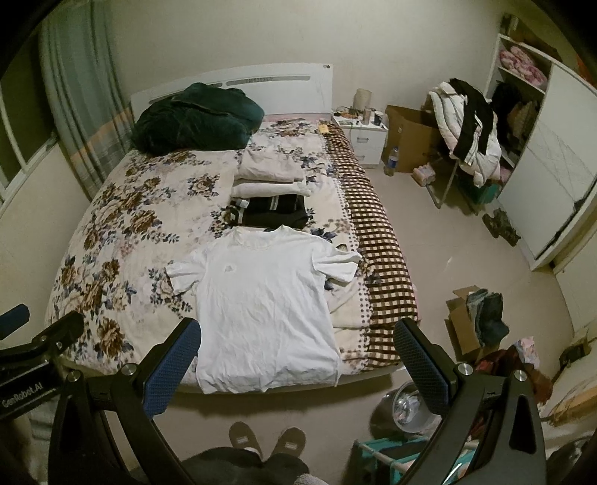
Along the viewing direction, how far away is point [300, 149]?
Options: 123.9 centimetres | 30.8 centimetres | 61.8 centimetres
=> 123.9 centimetres
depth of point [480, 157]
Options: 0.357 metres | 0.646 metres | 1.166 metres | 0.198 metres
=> 1.166 metres
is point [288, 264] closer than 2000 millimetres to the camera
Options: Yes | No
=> Yes
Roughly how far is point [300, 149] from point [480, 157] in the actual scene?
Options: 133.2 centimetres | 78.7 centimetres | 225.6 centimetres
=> 133.2 centimetres
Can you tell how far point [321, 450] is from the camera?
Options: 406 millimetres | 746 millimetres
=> 746 millimetres
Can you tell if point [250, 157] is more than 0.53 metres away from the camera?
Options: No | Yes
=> Yes
